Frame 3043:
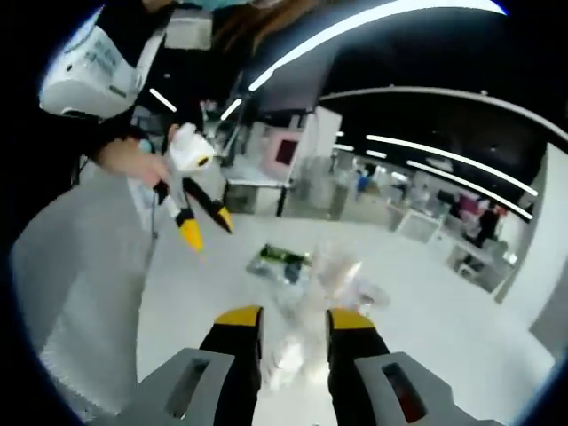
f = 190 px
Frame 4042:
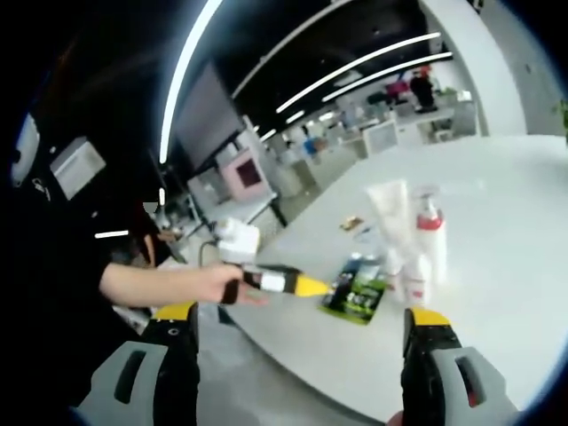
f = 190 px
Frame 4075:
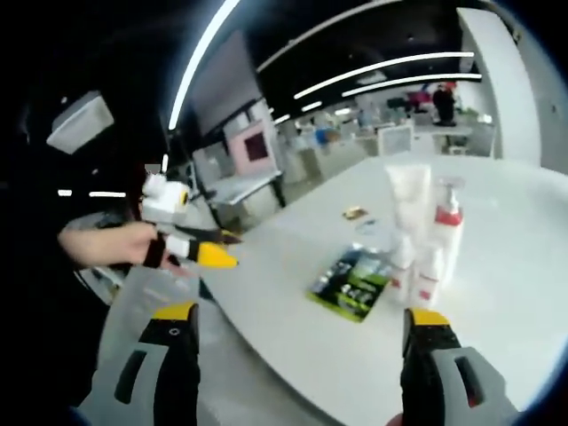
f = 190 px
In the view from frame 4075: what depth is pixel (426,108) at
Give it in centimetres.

248 centimeters

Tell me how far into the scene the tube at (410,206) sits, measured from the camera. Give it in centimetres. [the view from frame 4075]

21 centimeters

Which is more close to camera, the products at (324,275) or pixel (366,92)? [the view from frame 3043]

The products at (324,275)

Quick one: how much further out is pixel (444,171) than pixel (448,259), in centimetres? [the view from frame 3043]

152 centimeters

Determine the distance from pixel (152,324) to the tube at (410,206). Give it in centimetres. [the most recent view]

27 centimeters

